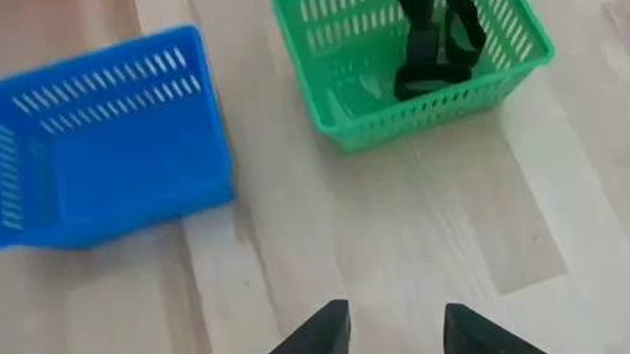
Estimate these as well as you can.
Q1. How far ahead, along the approach direction, is the green basket at column 345, row 25 from the gripper fingers in inches? Leave out the unit.
A1. 10.5

Q2. Is the green basket at column 345, row 25 higher or lower than the gripper's aim point in the wrist camera, and by what distance in inches? Leave out the unit. Count down as positive.
A2. -3.5

Q3. I'd like the distance from the camera to the blue basket at column 101, row 155. Report lengths in inches. Leave out the unit.
A3. 12.9

Q4. Before grasping the blue basket at column 101, row 155, what lateral and vertical alignment move is needed in inches? Leave out the unit. Count right and down as positive.
A4. [-7.8, 0.0]

